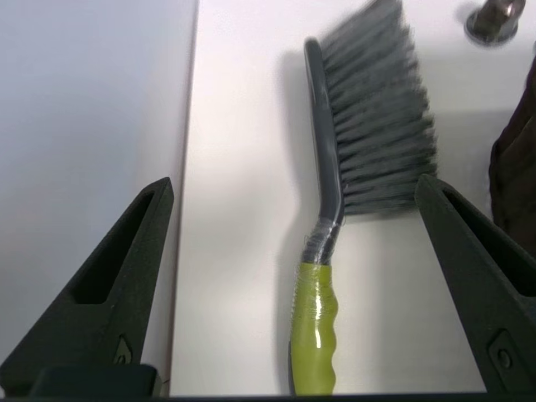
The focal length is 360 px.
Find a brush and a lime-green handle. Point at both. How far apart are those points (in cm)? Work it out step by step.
Brush: at (374, 140), depth: about 24.7 cm
Lime-green handle: at (314, 297), depth: about 22.4 cm
Offset in the image plane: about 11.1 cm
Depth offset = 24.7 - 22.4 = 2.3 cm
Total distance = sqrt(offset in the image plane^2 + depth offset^2) = sqrt(11.1^2 + 2.3^2) = 11.3 cm
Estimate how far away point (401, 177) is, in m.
0.24
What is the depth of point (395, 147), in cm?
24.1
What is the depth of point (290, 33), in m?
0.31
